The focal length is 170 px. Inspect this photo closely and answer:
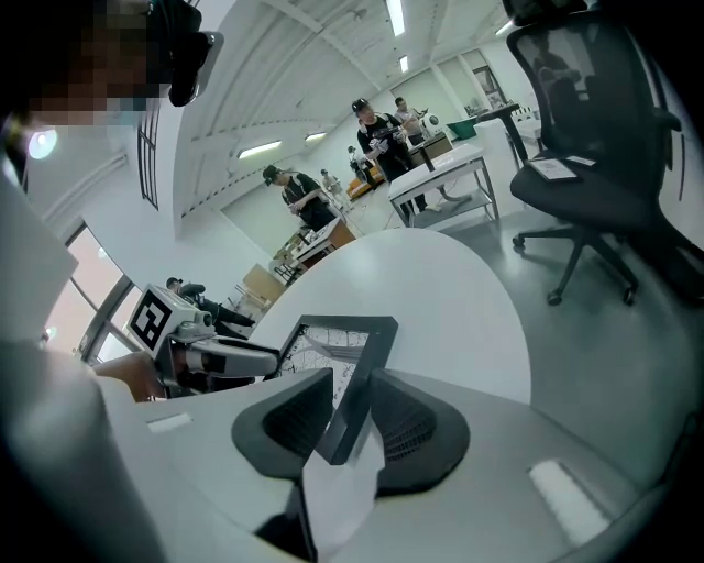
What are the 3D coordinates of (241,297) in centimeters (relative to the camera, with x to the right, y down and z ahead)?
(-220.5, 25.7, 297.2)

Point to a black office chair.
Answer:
[595, 143]

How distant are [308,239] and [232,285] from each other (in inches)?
98.10

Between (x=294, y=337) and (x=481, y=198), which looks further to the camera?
(x=481, y=198)

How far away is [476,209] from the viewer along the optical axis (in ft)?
3.89

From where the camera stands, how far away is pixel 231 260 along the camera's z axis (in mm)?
3243

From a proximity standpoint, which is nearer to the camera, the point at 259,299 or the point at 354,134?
the point at 259,299

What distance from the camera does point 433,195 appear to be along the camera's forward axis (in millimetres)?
2220

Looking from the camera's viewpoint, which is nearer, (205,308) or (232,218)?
(205,308)

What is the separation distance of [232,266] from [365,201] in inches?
155.53

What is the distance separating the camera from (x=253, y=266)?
3.58 metres

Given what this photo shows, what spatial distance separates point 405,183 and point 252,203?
14.715 feet

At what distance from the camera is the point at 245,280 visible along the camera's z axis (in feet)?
10.93

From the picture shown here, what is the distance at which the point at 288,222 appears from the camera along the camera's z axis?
4.78 meters

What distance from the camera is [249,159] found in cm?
290.9

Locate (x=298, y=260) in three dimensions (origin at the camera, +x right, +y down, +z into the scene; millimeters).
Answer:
(-608, -284, 1852)

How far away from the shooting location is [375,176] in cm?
489.1

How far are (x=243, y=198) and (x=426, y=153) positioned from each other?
4677mm
